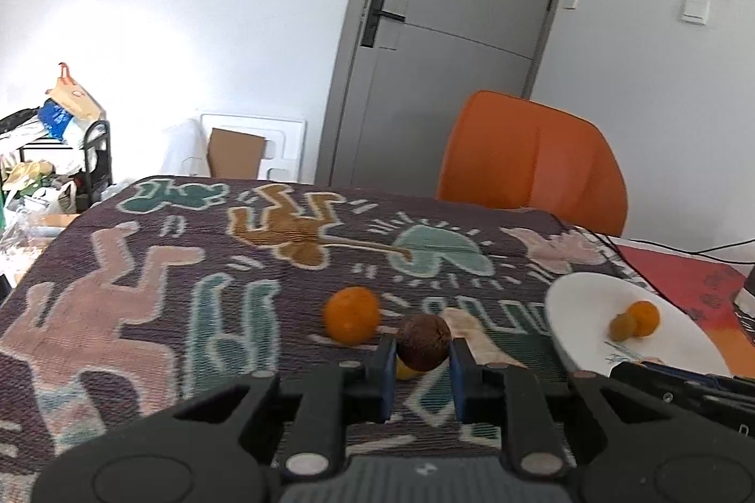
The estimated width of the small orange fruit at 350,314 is 4.0 cm.
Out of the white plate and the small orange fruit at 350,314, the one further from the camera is the white plate.
